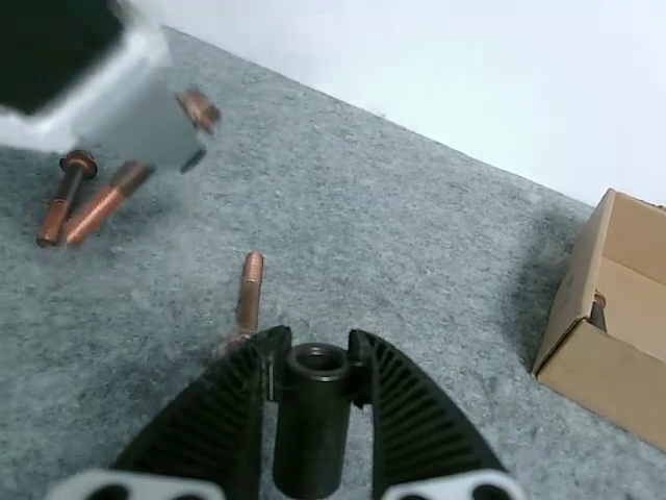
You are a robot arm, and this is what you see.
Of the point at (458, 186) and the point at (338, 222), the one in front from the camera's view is the point at (338, 222).
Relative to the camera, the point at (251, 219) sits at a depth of 30 centimetres.
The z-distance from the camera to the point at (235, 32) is 49 centimetres.
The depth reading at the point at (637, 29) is 33 centimetres.
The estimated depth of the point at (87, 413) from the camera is 19 centimetres.
